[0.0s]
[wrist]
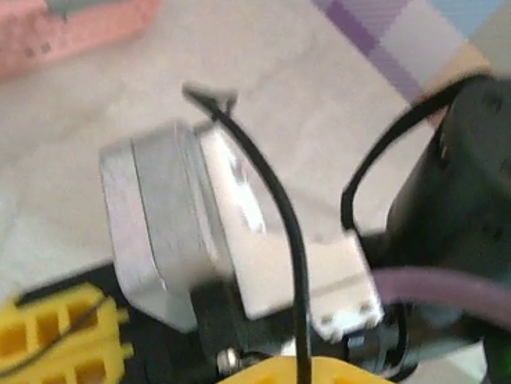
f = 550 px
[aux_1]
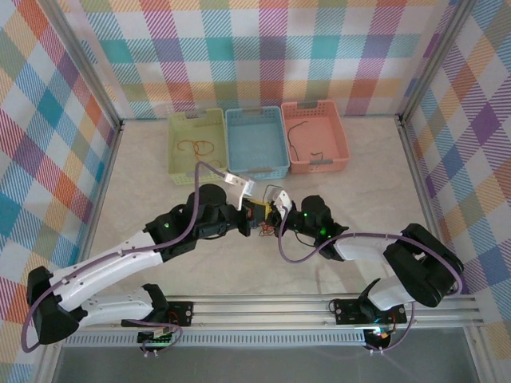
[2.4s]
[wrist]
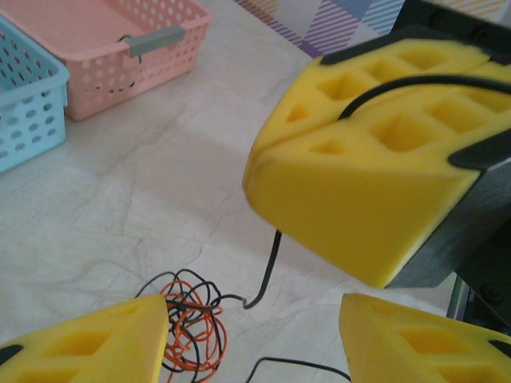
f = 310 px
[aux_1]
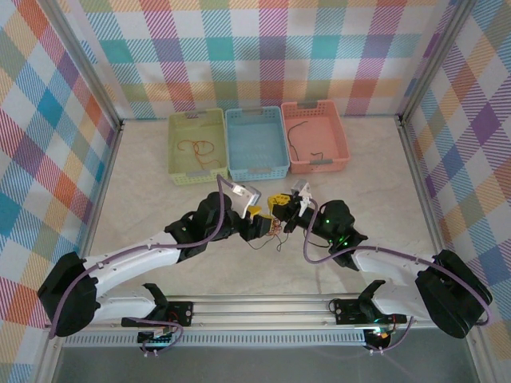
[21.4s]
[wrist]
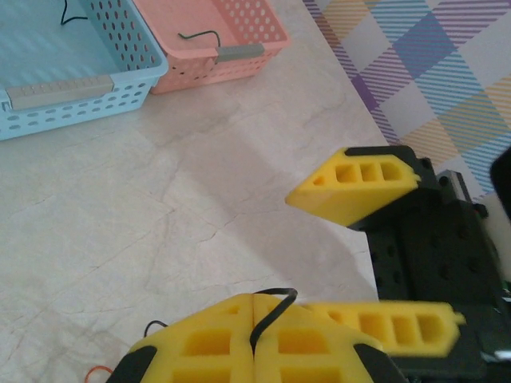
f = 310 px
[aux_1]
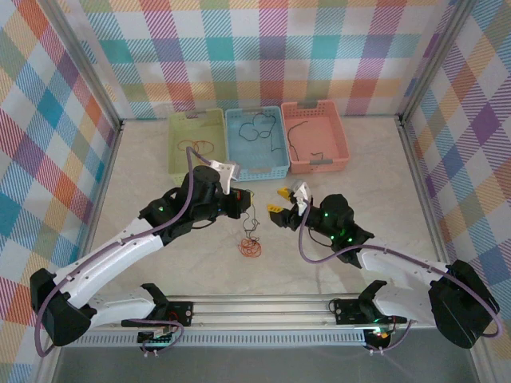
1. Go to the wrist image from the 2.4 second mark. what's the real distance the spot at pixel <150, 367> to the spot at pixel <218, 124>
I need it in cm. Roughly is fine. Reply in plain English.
In the real scene, the spot at pixel <150, 367> and the spot at pixel <218, 124> are separated by 35 cm, point to point.
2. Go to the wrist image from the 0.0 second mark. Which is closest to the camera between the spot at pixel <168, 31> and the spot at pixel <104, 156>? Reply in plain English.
Depth-wise, of the spot at pixel <168, 31> and the spot at pixel <104, 156>, the nearer is the spot at pixel <104, 156>.
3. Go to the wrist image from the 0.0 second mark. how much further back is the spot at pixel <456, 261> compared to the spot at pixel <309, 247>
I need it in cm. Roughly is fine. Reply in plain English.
Along the optical axis, the spot at pixel <456, 261> lies beyond the spot at pixel <309, 247> by 4 cm.
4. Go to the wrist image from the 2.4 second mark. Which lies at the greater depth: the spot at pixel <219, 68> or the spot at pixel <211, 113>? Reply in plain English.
When the spot at pixel <219, 68> and the spot at pixel <211, 113> are compared by camera distance, the farther is the spot at pixel <219, 68>.
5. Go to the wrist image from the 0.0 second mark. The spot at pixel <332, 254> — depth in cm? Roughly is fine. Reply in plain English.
The distance between the lens and the spot at pixel <332, 254> is 12 cm.
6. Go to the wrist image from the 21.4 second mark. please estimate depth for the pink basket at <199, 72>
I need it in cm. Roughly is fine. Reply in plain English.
The z-distance from the camera to the pink basket at <199, 72> is 40 cm.
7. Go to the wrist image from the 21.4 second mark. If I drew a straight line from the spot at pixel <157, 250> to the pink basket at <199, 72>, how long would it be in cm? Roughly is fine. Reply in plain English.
Between the spot at pixel <157, 250> and the pink basket at <199, 72>, the distance is 23 cm.
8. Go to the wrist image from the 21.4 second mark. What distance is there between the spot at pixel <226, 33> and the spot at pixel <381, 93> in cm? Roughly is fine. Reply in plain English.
The actual distance between the spot at pixel <226, 33> and the spot at pixel <381, 93> is close to 38 cm.
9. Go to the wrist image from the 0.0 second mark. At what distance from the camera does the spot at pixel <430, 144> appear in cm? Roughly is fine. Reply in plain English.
The depth of the spot at pixel <430, 144> is 17 cm.
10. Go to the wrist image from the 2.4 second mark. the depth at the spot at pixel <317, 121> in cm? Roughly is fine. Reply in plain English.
The spot at pixel <317, 121> sits 7 cm from the camera.
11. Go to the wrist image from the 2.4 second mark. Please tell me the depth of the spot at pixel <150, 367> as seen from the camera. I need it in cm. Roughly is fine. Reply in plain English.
The distance between the lens and the spot at pixel <150, 367> is 8 cm.
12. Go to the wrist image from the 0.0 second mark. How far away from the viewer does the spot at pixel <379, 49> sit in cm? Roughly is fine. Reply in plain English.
The spot at pixel <379, 49> sits 73 cm from the camera.
